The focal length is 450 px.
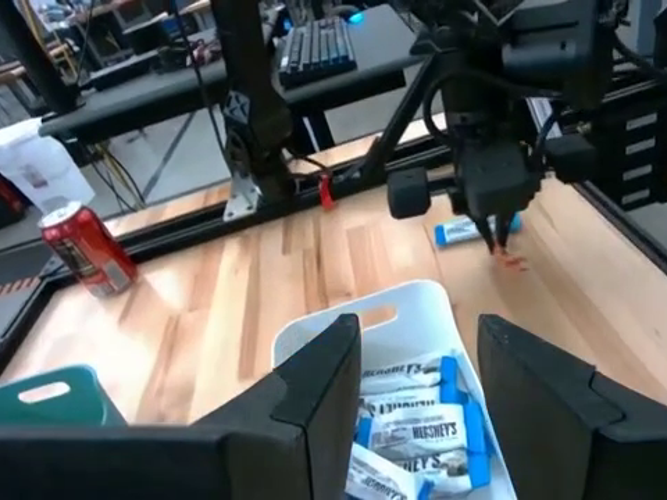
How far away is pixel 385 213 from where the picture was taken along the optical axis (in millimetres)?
587

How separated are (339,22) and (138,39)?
0.534 metres

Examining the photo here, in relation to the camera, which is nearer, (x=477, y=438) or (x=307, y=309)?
(x=477, y=438)

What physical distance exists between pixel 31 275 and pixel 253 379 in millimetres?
3059

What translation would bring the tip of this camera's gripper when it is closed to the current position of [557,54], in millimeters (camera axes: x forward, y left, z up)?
(182, -130, 152)

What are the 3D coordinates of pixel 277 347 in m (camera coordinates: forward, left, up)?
(0.343, 0.041, -0.074)

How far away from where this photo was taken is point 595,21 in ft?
0.904

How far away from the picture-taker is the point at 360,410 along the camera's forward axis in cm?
33.7

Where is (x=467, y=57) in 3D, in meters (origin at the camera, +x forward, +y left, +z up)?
(0.339, -0.104, 0.149)

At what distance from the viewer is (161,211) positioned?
789 millimetres

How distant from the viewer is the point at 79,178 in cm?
352.8

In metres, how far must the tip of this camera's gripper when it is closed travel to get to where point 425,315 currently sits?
0.257

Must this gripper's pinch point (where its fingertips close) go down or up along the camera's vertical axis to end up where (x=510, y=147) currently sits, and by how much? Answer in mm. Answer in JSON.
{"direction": "up", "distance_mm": 102}

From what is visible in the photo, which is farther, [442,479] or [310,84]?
[310,84]

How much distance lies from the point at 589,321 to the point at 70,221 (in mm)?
590

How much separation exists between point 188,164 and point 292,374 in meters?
3.584

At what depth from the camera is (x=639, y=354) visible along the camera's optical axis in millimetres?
318

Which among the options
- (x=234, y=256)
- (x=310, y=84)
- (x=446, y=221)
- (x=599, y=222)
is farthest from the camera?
(x=310, y=84)

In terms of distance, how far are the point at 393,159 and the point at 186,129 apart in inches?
150.77

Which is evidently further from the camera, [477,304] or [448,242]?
[448,242]

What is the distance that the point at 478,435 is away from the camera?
11.10 inches

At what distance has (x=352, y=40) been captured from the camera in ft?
3.592

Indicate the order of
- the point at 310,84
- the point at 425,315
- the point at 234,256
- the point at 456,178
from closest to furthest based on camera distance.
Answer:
the point at 425,315
the point at 456,178
the point at 234,256
the point at 310,84

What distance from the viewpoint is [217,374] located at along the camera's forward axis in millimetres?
459

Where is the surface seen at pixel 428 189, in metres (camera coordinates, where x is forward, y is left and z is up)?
(0.411, -0.089, 0.056)

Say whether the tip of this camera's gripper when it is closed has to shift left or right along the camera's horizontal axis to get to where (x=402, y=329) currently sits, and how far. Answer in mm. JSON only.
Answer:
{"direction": "right", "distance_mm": 36}

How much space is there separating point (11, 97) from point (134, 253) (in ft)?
14.676
